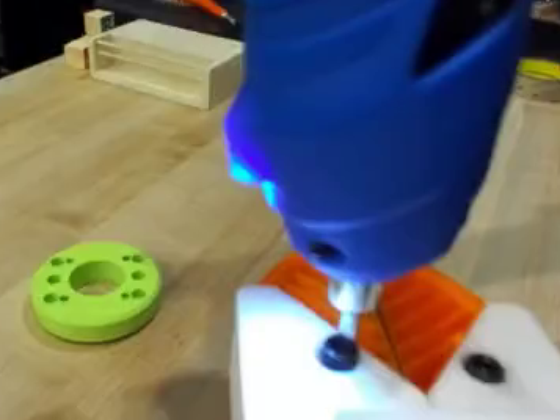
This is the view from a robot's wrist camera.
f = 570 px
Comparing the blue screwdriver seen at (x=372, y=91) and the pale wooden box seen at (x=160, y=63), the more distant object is the pale wooden box.
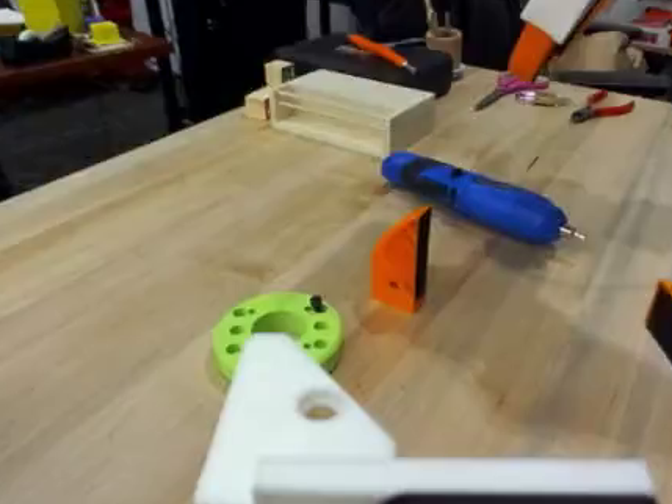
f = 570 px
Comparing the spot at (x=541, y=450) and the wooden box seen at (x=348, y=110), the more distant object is the wooden box seen at (x=348, y=110).
